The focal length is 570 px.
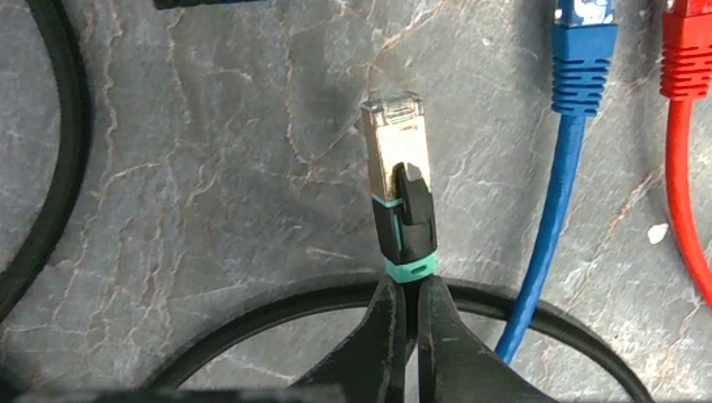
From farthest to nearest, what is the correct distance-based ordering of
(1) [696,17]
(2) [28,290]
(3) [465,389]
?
(2) [28,290]
(1) [696,17]
(3) [465,389]

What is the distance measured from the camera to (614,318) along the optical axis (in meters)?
0.179

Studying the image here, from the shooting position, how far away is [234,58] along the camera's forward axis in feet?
0.447

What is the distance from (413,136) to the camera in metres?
0.121

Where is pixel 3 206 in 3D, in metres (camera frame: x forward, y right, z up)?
(0.143, -0.083, -0.001)

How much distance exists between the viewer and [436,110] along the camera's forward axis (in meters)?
0.146

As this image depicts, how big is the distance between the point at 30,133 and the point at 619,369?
183mm

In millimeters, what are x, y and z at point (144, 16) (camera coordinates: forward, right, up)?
(131, -46, 41)

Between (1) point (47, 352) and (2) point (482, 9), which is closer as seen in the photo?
(2) point (482, 9)

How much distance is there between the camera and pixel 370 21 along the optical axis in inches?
5.36

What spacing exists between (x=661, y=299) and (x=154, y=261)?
157 mm

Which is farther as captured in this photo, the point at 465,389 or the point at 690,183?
the point at 690,183

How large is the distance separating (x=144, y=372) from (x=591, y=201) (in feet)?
0.450

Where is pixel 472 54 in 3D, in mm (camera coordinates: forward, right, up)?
(142, 30, 37)

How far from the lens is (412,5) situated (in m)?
0.136

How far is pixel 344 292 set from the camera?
6.24 inches

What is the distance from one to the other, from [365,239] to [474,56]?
0.057 meters

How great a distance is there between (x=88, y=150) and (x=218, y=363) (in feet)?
0.223

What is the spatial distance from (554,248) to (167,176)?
0.102 m

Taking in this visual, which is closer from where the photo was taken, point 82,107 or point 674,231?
point 82,107

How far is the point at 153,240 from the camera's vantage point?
150mm

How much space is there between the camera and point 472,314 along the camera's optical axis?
0.559 feet

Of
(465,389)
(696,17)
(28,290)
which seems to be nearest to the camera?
(465,389)
